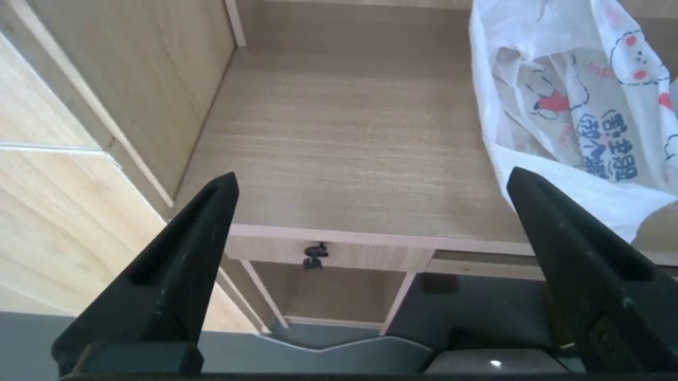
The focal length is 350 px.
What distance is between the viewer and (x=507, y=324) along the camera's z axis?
39.16 inches

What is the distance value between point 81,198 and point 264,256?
0.225m

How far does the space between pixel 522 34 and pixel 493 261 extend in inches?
12.99

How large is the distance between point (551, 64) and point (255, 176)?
46.0cm

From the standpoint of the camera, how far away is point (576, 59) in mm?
490

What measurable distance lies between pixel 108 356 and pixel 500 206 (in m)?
0.414

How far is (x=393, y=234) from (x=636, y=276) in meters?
0.297

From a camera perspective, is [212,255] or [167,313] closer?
[167,313]

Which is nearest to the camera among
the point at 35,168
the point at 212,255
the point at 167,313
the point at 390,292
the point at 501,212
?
the point at 167,313

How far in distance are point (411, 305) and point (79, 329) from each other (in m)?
1.032

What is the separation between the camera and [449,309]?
1.015 metres

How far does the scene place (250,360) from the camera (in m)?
0.942

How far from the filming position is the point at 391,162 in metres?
0.437

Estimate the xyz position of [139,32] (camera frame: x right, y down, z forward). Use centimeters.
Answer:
(-18.8, -15.5, 32.5)

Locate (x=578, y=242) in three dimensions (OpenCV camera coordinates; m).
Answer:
(0.063, 0.012, 0.090)

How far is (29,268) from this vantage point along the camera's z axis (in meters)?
0.592

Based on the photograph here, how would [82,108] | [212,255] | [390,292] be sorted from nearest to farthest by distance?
[212,255], [82,108], [390,292]

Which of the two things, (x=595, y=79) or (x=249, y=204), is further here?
(x=595, y=79)

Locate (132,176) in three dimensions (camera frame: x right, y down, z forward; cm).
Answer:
(-20.3, -2.0, 34.1)

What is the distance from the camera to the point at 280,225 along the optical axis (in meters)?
0.384

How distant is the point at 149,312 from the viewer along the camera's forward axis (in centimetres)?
7.4

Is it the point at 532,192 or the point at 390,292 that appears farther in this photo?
the point at 390,292

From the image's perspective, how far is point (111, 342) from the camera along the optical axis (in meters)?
0.067
